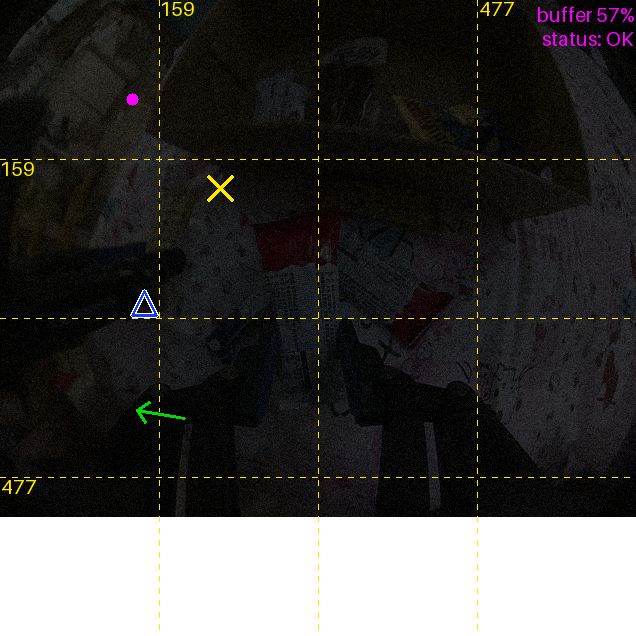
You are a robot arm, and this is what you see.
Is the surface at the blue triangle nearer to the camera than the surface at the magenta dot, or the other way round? surface at the blue triangle
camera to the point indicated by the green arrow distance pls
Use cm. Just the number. 5.3
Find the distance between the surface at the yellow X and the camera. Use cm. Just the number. 21.0
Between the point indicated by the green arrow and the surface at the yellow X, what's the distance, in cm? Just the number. 19.8
